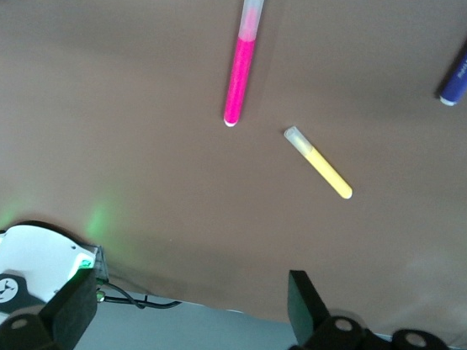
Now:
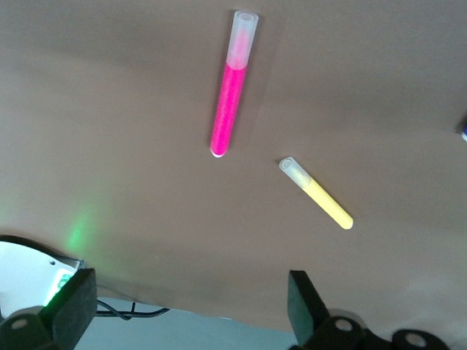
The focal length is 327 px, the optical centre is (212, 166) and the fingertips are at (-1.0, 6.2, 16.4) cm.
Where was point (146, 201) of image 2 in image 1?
[163, 179]
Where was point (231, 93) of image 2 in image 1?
[242, 64]
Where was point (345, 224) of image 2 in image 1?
[345, 193]
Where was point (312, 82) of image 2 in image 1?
[310, 53]
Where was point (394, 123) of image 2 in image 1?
[381, 90]
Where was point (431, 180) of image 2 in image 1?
[419, 146]
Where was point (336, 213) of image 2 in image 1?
[336, 182]
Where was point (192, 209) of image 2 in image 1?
[205, 184]
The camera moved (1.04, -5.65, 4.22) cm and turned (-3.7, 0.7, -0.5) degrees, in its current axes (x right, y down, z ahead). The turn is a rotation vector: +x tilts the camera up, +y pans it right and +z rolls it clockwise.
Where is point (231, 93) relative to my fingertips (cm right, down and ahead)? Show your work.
In image 1: (242, 64)
Lens distortion: small
Corrected for the turn = (242, 64) rotated by (3.7, -0.7, 0.5) degrees = (240, 41)
Shift in y = 41 - 93 = -52 px
Pixels from centre = 41 - 166 = -125 px
Depth = (focal length * move down - pixels from centre * move ahead) / shift = (327 * (-5.65) - (-125) * 4.22) / (-52) = (-1847.55 - (-527.5)) / (-52) = -1320.05 / (-52) = 25.4 cm
Right of the camera = (x - centre x) * depth / focal length = (231 - 212) * 25.4 / 327 = 1.5 cm
Down from the camera = (y - centre y) * depth / focal length = (93 - 166) * 25.4 / 327 = -5.7 cm
From the fingertips = (right, down, depth) - fingertips = (1.5, -5.7, 25.4) - (-1.0, 6.2, 16.4) = (2.5, -11.9, 9.0) cm
Is that point where the fingertips would close? no
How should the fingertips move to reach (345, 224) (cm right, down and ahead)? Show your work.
In image 1: (345, 193)
Lens distortion: small
Corrected for the turn = (345, 193) rotated by (3.7, -0.7, 0.5) degrees = (340, 173)
Shift in y = 173 - 224 = -51 px
Pixels from centre = 173 - 166 = 7 px
Depth = (focal length * move down - pixels from centre * move ahead) / shift = (327 * (-5.65) - 7 * 4.22) / (-51) = (-1847.55 - 29.54) / (-51) = -1877.09 / (-51) = 36.8 cm
Right of the camera = (x - centre x) * depth / focal length = (345 - 212) * 36.8 / 327 = 15.0 cm
Down from the camera = (y - centre y) * depth / focal length = (224 - 166) * 36.8 / 327 = 6.5 cm
From the fingertips = (right, down, depth) - fingertips = (15.0, 6.5, 36.8) - (-1.0, 6.2, 16.4) = (16.0, 0.3, 20.4) cm
Is that point where the fingertips would close? no
